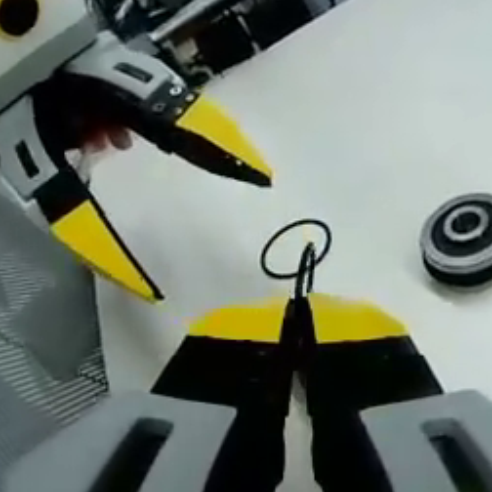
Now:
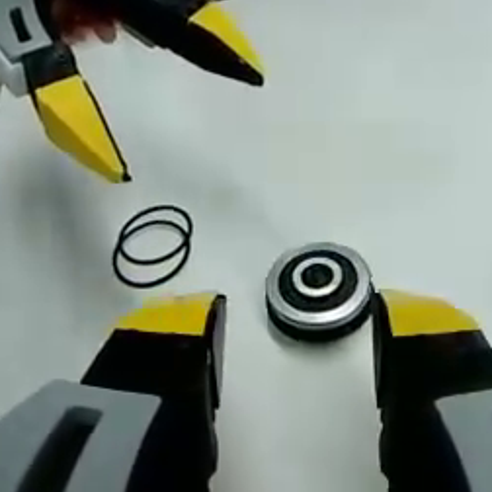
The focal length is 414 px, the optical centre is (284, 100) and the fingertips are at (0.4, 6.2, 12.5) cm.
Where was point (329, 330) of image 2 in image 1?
[483, 270]
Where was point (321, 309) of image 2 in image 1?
[472, 252]
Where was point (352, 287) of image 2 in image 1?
out of view
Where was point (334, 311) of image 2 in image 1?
[485, 251]
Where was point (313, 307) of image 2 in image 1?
[464, 252]
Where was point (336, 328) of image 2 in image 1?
[489, 268]
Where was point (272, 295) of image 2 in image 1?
[427, 248]
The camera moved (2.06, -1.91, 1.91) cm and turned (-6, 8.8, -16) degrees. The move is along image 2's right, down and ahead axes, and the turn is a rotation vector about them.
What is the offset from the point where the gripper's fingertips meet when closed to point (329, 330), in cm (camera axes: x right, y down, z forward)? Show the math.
Same point in image 1: (483, 270)
Lens distortion: significant, but it mostly cancels in the depth
Corrected for the turn = (483, 270) rotated by (6, -8.8, 16) degrees = (361, 250)
Shift in y = 250 − 330 = -80 px
Pixels from centre = 250 − 100 = 150 px
Depth = (focal length × move down − pixels from centre × move ahead) / shift = (414 × (-1.91) − 150 × 1.91) / (-80) = (-790.74 − 286.5) / (-80) = -1077.24 / (-80) = 13.5 cm
Right of the camera ≈ 1.7 cm
Down from the camera ≈ 8.5 cm
From the fingertips = (right, down, depth) − fingertips = (1.7, 8.5, 13.5) − (0.4, 6.2, 12.5) = (1.3, 2.3, 1.0) cm
Between the fingers? no
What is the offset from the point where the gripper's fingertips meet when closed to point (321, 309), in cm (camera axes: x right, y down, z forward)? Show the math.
Same point in image 1: (472, 252)
Lens distortion: significant, but it mostly cancels in the depth
Corrected for the turn = (472, 252) rotated by (6, -8.8, 16) degrees = (357, 232)
Shift in y = 232 − 309 = -77 px
Pixels from centre = 232 − 100 = 132 px
Depth = (focal length × move down − pixels from centre × move ahead) / shift = (414 × (-1.91) − 132 × 1.91) / (-77) = (-790.74 − 252.12) / (-77) = -1042.86 / (-77) = 13.5 cm
Right of the camera ≈ 1.3 cm
Down from the camera ≈ 7.5 cm
From the fingertips = (right, down, depth) − fingertips = (1.3, 7.5, 13.5) − (0.4, 6.2, 12.5) = (0.9, 1.3, 1.0) cm
Between the fingers? maybe
